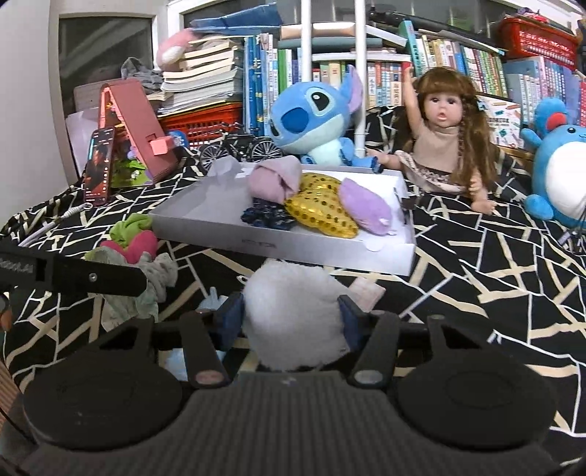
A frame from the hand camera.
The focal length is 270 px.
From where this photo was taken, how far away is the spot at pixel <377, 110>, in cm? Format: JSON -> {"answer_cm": 47.3}
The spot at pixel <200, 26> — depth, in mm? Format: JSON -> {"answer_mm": 541}
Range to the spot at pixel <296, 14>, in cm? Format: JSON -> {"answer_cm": 61.8}
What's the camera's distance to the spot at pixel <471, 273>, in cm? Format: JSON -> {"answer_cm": 22.9}
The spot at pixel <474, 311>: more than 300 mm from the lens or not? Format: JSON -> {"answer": false}
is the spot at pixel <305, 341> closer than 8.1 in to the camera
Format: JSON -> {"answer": true}
